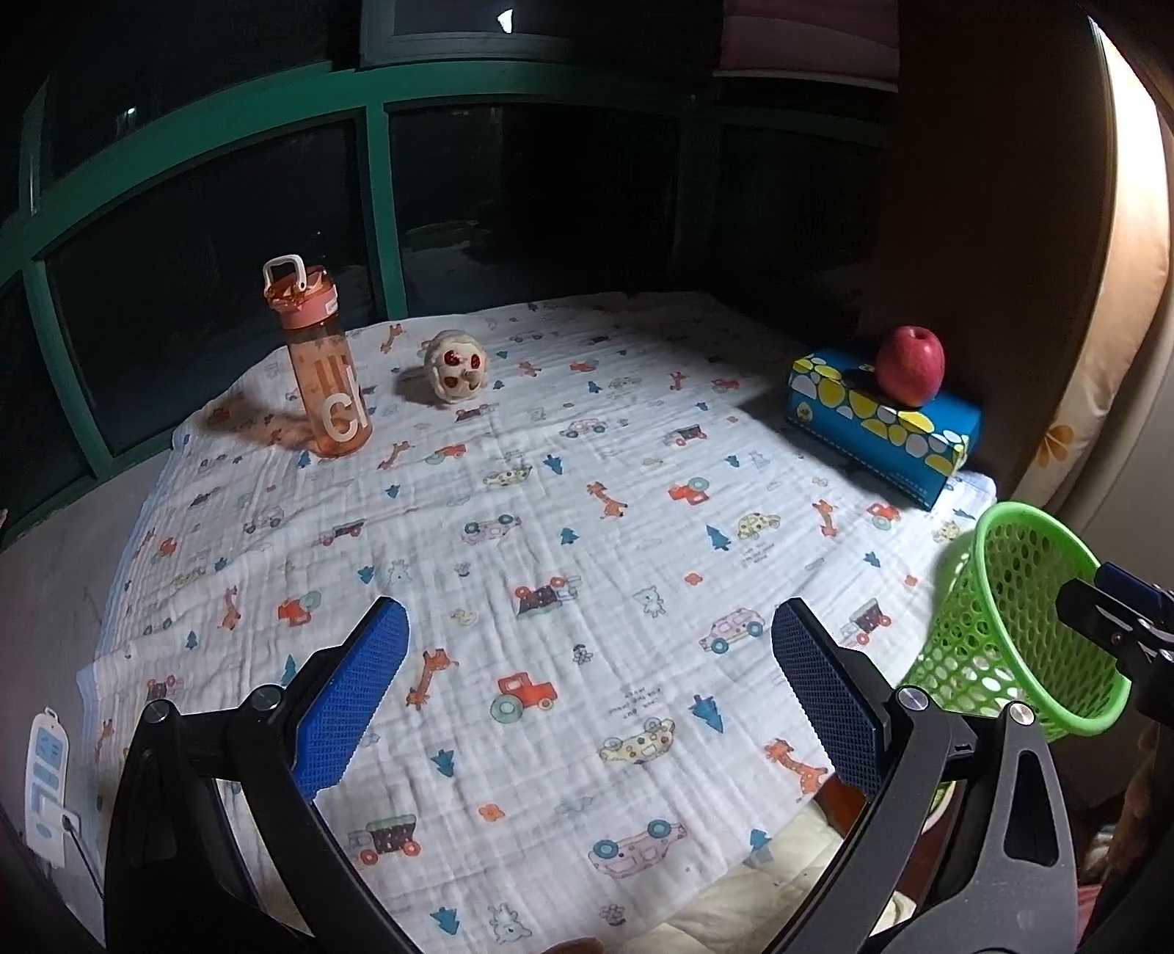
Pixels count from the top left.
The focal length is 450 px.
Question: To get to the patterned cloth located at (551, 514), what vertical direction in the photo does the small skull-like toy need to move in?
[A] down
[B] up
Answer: A

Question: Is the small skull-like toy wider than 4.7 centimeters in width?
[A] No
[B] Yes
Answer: B

